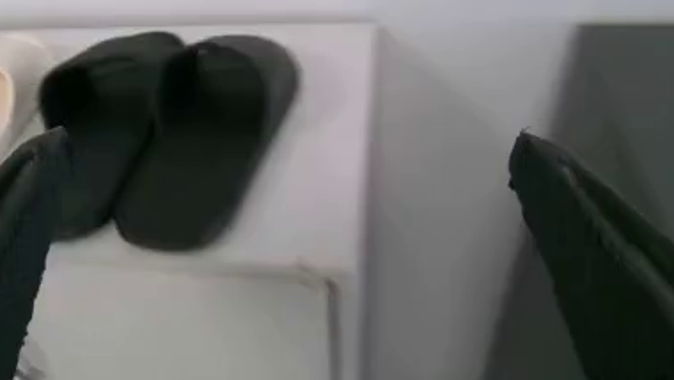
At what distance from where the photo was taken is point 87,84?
46.0cm

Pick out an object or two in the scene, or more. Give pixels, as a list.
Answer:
- black slippers [160, 125]

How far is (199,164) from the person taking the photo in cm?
41.5

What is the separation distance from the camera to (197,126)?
1.429 feet

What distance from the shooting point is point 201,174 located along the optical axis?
1.344ft
